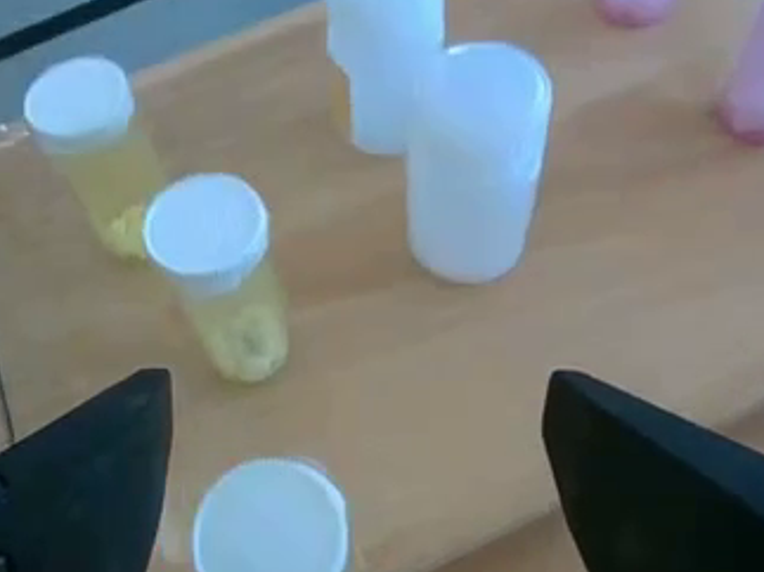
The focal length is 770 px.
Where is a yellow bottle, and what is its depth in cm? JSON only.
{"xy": [273, 544], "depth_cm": 12.8}
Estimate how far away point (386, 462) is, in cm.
19.4
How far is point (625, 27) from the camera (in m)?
0.26
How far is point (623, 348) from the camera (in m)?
0.20
